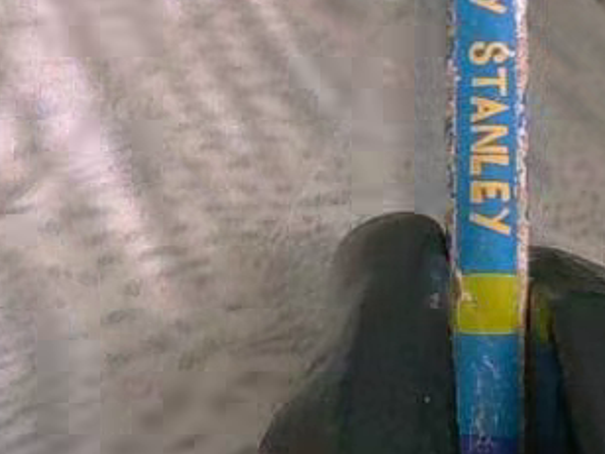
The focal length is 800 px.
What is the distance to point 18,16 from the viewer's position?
15.43 inches

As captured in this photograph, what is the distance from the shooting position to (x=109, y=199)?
332 millimetres

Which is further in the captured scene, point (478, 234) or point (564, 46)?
point (564, 46)

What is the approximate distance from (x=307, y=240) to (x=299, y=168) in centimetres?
5.2

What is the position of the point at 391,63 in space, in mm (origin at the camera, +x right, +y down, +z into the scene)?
(62, -113, 547)

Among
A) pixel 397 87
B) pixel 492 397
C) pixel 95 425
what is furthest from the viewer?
pixel 397 87

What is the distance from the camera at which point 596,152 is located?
0.617m

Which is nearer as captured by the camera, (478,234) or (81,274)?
(478,234)

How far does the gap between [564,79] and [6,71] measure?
0.506m

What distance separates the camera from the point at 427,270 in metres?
0.080

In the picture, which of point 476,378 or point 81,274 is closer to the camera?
point 476,378

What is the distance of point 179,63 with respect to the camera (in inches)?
16.72

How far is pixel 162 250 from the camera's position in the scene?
0.323 m

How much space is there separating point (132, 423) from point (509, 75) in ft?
0.687

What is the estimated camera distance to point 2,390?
10.01 inches

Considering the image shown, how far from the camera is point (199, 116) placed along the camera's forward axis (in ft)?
1.312

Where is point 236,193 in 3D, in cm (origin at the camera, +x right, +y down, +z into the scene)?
(-2.9, -1.5, 36.9)

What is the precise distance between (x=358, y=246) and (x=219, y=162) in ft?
0.970

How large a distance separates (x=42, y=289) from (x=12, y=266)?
0.013 metres

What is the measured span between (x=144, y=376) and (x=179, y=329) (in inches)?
1.02

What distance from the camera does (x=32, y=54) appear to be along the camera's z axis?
0.377m

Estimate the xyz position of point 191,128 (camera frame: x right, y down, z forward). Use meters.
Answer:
(-0.051, -0.047, 0.390)

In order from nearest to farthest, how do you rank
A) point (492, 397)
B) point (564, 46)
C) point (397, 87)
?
point (492, 397) < point (397, 87) < point (564, 46)
